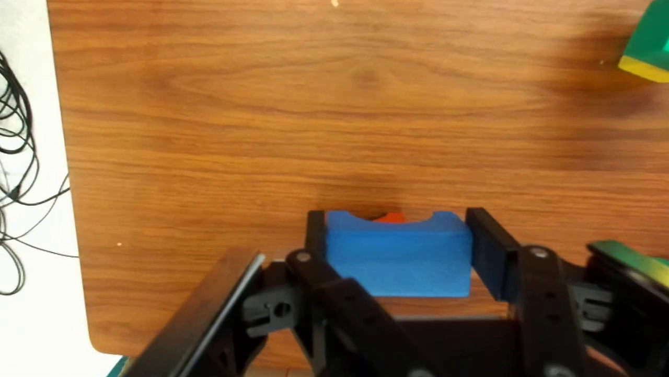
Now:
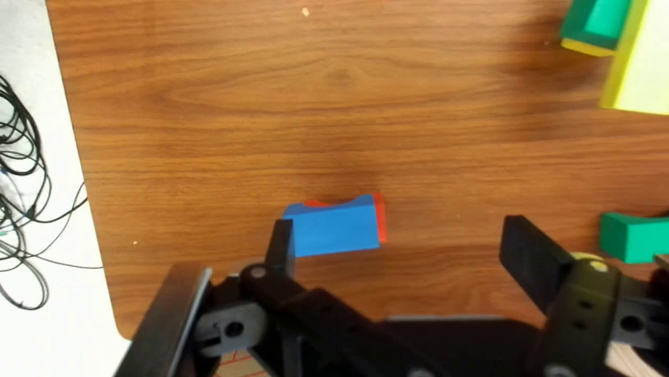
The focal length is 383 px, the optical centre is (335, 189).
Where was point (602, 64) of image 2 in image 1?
[661, 92]
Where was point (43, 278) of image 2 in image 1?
[20, 262]
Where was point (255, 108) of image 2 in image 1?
[268, 105]
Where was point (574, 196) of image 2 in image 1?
[613, 234]
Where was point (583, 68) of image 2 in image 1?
[640, 94]
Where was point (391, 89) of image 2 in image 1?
[423, 98]
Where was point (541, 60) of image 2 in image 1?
[595, 81]
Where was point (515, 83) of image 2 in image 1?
[562, 104]
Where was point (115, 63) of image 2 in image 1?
[115, 40]
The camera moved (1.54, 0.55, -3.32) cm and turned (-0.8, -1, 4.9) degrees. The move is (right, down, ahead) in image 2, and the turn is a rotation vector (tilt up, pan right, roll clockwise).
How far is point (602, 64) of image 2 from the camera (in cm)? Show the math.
In image 1: (661, 92)
Lens distortion: small
Without the rotation = (661, 92) rotated by (0.8, 1, -4.9) degrees = (664, 56)
Disparity in x = 664 - 602 = 62 px
Pixels from centre = 664 - 335 = 329 px
Depth = (focal length × move right - pixels from centre × move ahead) / disparity = (383 × 1.54 - 329 × (-3.32)) / 62 = (589.82 - (-1092.28)) / 62 = 1682.1 / 62 = 27.1 cm
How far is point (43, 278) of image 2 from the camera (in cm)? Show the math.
In image 1: (20, 262)
Lens distortion: small
Without the rotation = (20, 262) rotated by (0.8, 1, -4.9) degrees = (39, 281)
Disparity in x = 39 - 43 = -4 px, too small to triangulate
Estimated depth ≈ 124.5 cm
